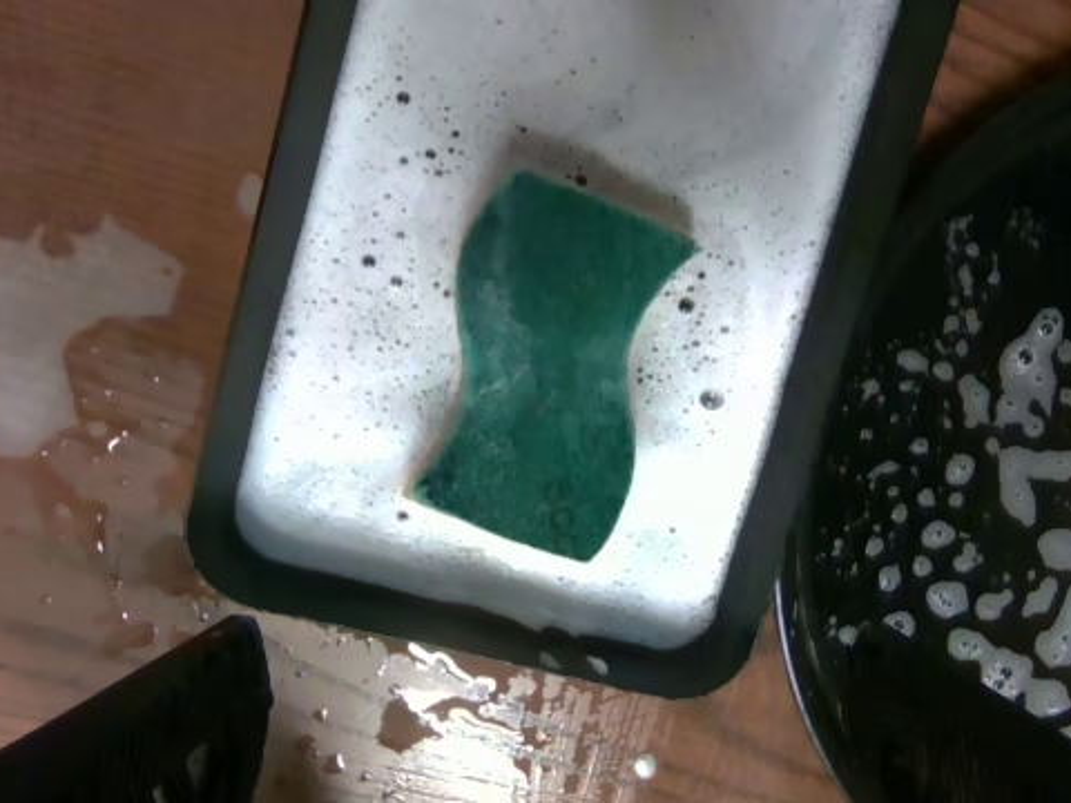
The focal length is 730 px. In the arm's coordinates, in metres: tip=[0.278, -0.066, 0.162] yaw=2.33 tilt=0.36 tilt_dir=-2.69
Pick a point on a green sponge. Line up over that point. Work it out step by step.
Green sponge: at (567, 264)
Going straight down, the gripper lands at: (500, 457)
Error right in the image ≈ 0.022 m
Error up in the image ≈ 0.063 m
Image right, in the arm's axes = (cos(yaw), sin(yaw)) = (cos(2.33), sin(2.33)) = (-0.688, 0.725)
Image up, in the arm's axes = (-sin(yaw), cos(yaw)) = (-0.725, -0.688)
Move = error right * image right + error up * image up = 0.022 * (-0.688, 0.725) + 0.063 * (-0.725, -0.688) = (-0.061, -0.027) m
Target = tip + move = (0.278, -0.066) + (-0.061, -0.027) = (0.217, -0.093) m
Length of the move = sqrt((-0.061)^2 + (-0.027)^2) = 0.067 m
Lined up before moving (within 0.02 m)? 0.067 >= 0.02, so no
